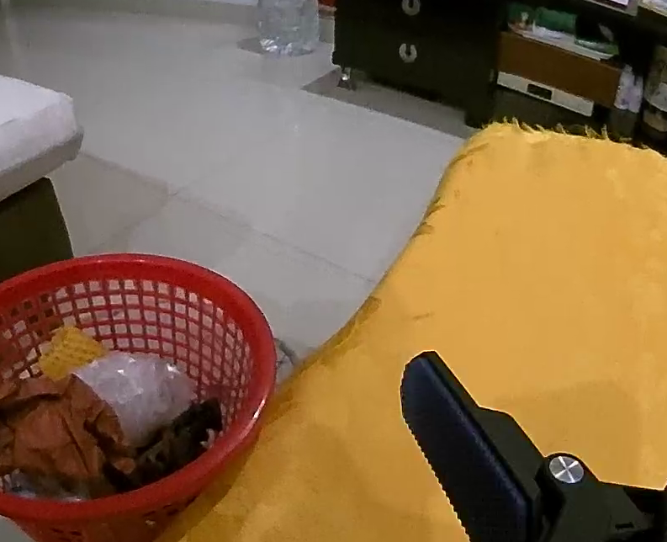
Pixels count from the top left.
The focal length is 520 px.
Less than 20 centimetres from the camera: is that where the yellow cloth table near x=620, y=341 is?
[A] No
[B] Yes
[A]
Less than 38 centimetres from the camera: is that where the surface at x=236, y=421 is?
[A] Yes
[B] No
[A]
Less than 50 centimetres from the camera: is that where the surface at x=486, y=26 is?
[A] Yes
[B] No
[B]
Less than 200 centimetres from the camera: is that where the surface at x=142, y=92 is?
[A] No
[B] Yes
[B]
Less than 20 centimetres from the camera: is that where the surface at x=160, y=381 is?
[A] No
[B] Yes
[A]
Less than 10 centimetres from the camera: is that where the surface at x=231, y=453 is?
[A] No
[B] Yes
[A]
